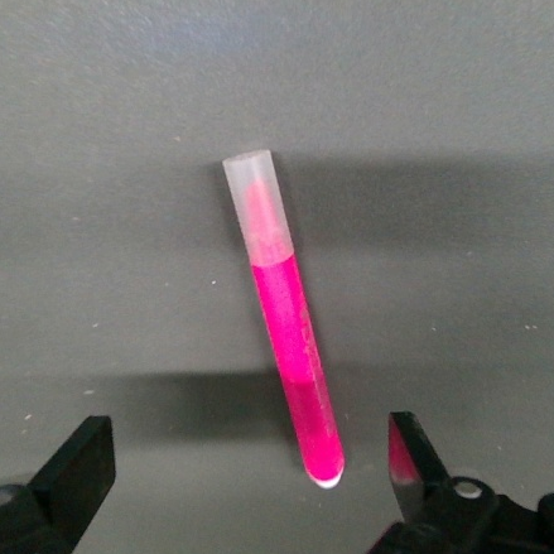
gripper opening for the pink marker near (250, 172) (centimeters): 1.5
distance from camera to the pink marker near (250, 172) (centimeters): 15.3
